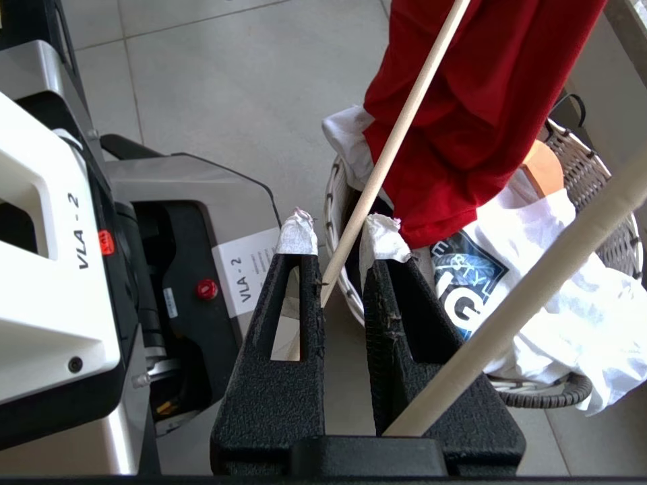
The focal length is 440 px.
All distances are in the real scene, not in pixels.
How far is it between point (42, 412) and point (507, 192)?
544 mm

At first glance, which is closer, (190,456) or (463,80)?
(463,80)

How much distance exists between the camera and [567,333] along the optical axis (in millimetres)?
463

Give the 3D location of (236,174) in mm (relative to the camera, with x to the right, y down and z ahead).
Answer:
(-130, -101, 646)

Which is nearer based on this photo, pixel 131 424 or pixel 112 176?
pixel 131 424

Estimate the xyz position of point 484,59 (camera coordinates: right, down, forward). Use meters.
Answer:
(0.125, -0.143, 0.347)

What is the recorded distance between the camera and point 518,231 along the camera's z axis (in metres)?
0.522

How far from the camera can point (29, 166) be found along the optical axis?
0.277 meters

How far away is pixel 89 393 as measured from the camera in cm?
29.6

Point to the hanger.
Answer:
[408, 114]

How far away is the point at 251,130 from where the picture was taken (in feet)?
3.120

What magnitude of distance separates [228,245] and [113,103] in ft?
1.934

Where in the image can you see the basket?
(604, 176)

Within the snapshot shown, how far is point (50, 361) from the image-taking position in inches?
11.53

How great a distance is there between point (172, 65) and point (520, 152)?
86.5 cm

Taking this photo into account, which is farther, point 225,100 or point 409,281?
point 225,100

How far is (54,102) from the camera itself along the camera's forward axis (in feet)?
1.158

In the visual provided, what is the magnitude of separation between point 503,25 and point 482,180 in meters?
0.153

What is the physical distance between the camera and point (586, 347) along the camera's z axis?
1.496 feet
